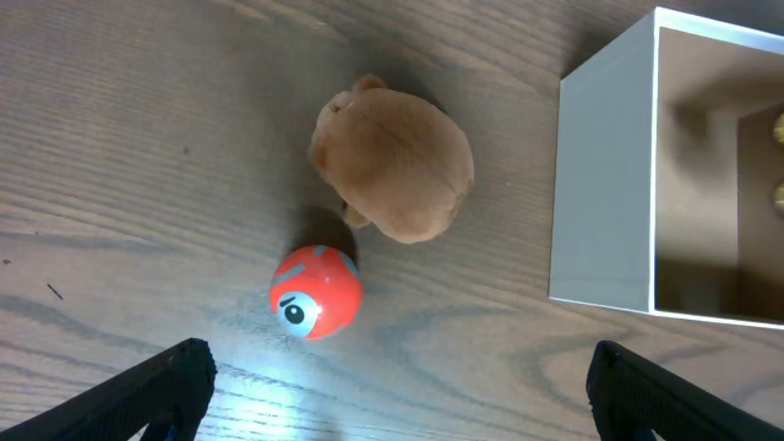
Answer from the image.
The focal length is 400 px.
Prompt: If this photo were printed on thin paper and viewed from the back against a light, which side would the box at (668, 224) be on, left or right?
Response: Left.

Prompt: From the camera's view, to sweep the orange ball at (316, 286) away from the gripper, do you sweep to the right?
Response: No.

